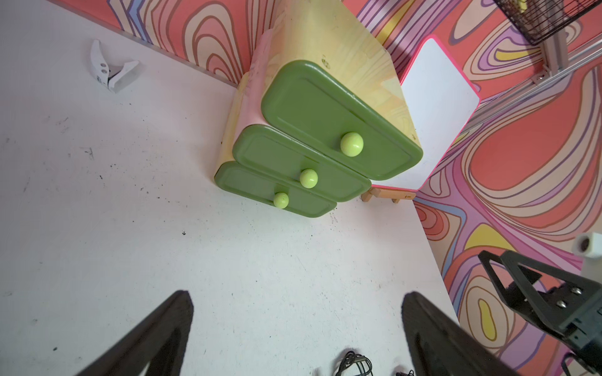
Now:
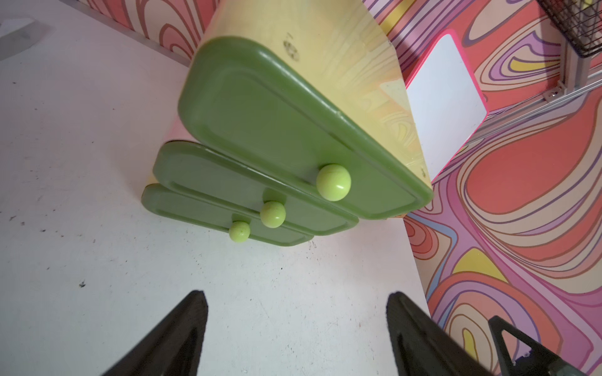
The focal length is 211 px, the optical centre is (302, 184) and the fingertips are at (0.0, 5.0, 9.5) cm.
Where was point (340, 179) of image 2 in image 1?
[356, 140]
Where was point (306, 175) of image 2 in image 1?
[333, 143]
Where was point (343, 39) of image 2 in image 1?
[347, 51]
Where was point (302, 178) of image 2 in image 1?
[330, 146]
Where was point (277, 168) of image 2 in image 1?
[314, 140]
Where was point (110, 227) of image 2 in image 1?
[194, 197]
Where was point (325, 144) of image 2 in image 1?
[346, 118]
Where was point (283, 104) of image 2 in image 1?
[324, 94]
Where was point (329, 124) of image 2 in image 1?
[349, 104]
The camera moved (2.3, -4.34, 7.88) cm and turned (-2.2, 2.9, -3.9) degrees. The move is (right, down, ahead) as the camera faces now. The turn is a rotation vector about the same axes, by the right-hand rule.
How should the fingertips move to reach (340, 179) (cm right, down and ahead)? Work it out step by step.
Same point in image 1: (356, 140)
Lens distortion: small, but non-square pixels can throw off triangulation
Estimated depth ≈ 14.2 cm
Right of the camera = (x - centre x) * depth / focal length = (340 - 302) * 14.2 / 211 = 2.6 cm
Down from the camera = (y - centre y) * depth / focal length = (179 - 184) * 14.2 / 211 = -0.3 cm
Offset = (right, down, depth) - fingertips = (2.6, -0.3, 14.2) - (0.0, 5.0, 9.5) = (2.6, -5.3, 4.7) cm
Would closing now pinch that exact spot? no
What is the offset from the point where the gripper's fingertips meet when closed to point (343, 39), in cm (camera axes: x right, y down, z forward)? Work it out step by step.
Same point in image 1: (347, 51)
Lens distortion: small
Without the rotation = (347, 51) rotated by (2.2, -2.9, 3.9) degrees = (346, 44)
Shift in y = 44 - 39 = 5 px, too small to triangulate
Estimated depth ≈ 14.6 cm
Right of the camera ≈ 2.9 cm
Down from the camera ≈ -9.4 cm
Offset = (right, down, depth) - fingertips = (2.9, -9.4, 14.6) - (0.0, 5.0, 9.5) = (2.9, -14.4, 5.1) cm
Would closing now pinch that exact spot? no
